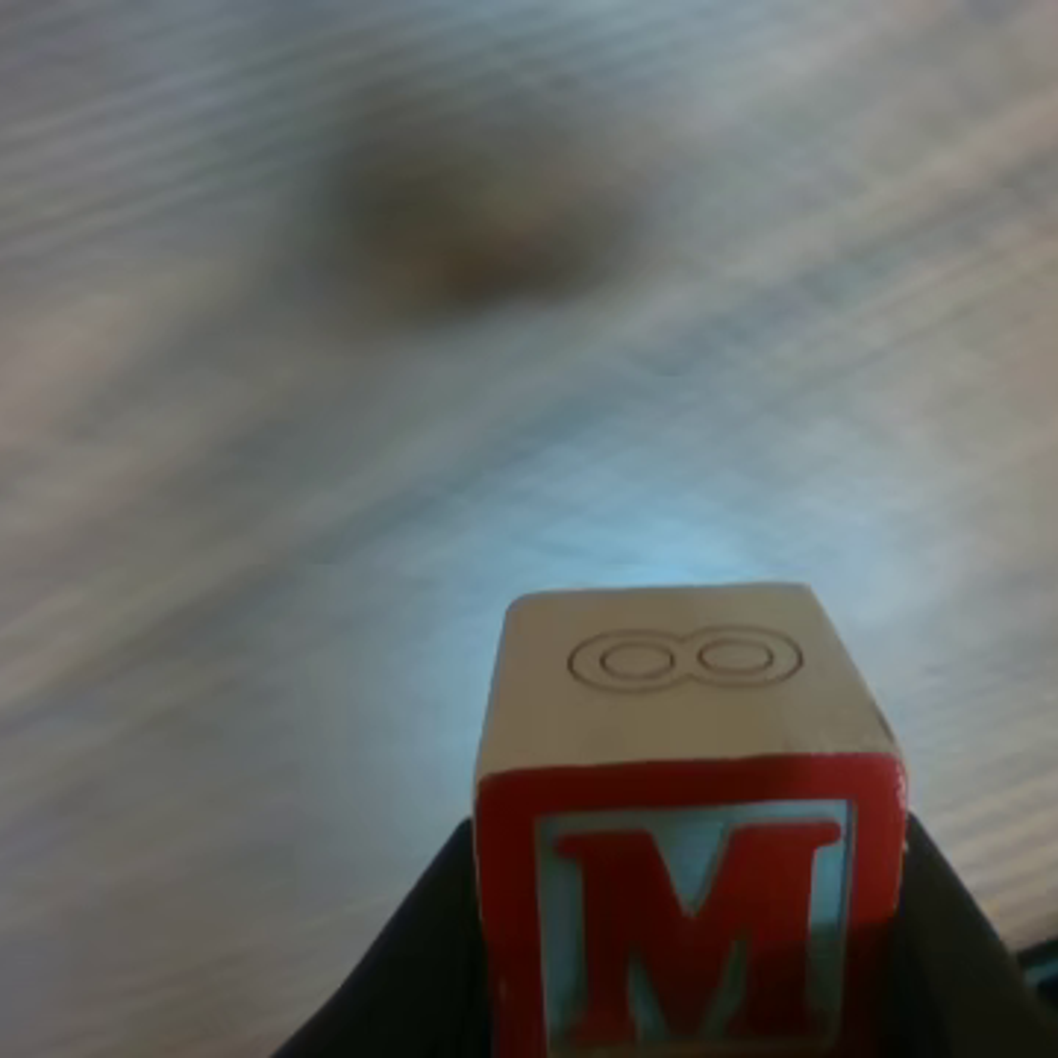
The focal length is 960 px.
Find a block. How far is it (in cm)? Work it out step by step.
Position in the image: (692, 768)
Edge pixels: (477, 822), (906, 819)
Span in pixels = √((906 - 477)² + (822 - 819)²) = 429 px
Actual span ≈ 3.1 cm
Depth = focal length · actual span / span in pixels = 960 · 3.1 / 429 = 6.9 cm
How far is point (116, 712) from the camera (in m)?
0.158
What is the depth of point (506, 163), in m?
0.133
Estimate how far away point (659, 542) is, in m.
0.162
